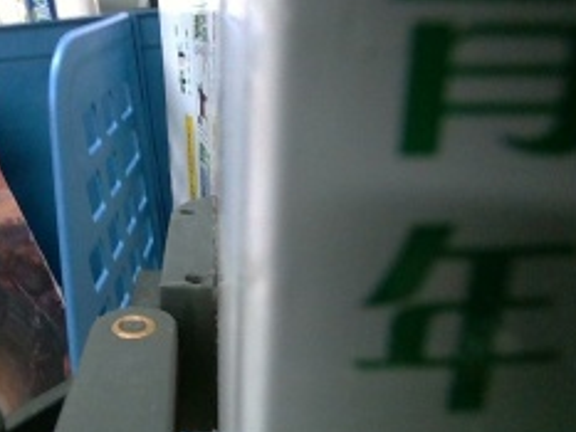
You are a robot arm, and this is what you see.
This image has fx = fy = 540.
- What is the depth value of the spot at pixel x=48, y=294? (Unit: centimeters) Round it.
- About 21cm
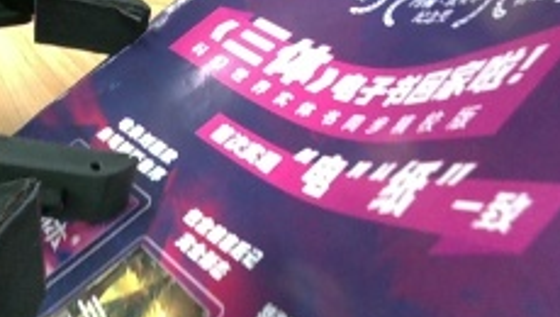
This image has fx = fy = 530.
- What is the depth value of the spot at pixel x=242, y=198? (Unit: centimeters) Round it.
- About 14cm
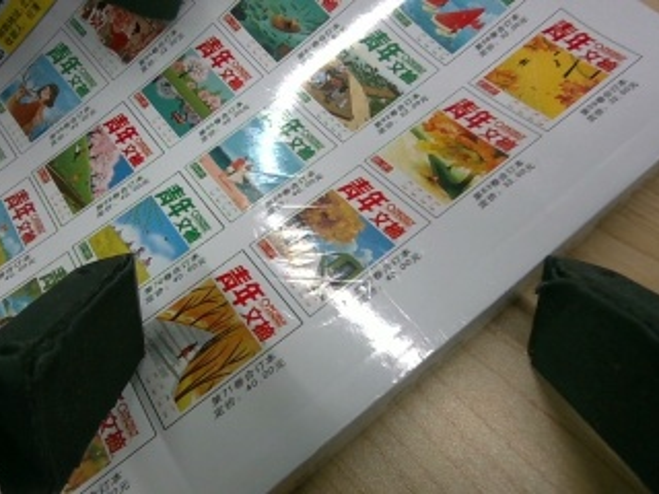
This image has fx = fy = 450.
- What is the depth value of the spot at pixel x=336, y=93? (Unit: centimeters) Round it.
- About 13cm
